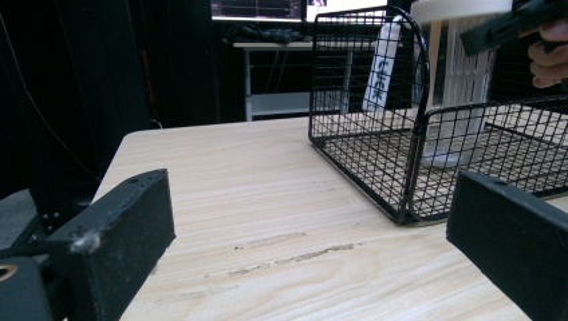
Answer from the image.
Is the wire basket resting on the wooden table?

Yes, the wire basket is resting on the wooden table.

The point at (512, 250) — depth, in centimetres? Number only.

6.8

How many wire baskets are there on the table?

There is one wire basket on the table.

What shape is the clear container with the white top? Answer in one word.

Cylindrical

